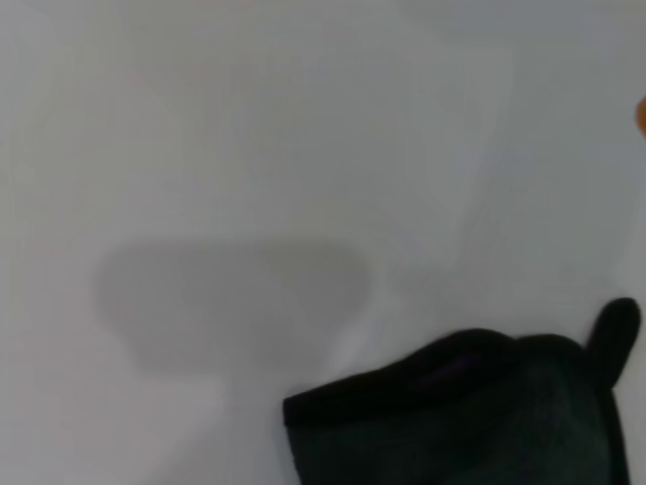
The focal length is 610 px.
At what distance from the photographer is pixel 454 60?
27.3 cm

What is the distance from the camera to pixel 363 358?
9.42 inches

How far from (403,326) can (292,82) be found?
0.116 metres

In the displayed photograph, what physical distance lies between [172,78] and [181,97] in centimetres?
1.0

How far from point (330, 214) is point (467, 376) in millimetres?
83

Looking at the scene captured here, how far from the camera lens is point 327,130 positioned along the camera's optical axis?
26.4 centimetres

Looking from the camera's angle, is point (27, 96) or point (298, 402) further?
point (27, 96)

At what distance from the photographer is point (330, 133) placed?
0.263 metres

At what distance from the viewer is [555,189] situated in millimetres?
258

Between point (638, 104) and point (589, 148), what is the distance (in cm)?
3.1

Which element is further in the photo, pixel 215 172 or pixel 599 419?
pixel 215 172

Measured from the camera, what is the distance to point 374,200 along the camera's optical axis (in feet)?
0.840

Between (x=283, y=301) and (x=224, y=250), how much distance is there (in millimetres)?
32

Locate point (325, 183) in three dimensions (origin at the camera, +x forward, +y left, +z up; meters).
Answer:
(0.258, -0.004, 0.026)

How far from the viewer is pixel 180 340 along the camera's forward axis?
24.0 centimetres

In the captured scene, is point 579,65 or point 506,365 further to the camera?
point 579,65

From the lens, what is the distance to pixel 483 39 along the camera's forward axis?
276 mm

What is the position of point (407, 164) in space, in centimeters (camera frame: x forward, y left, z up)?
(26.0, -3.9, 3.4)

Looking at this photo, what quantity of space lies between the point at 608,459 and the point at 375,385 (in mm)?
87

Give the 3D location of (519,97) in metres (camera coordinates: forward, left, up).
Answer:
(0.269, -0.088, 0.064)

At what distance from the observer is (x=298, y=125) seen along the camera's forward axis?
0.866 ft
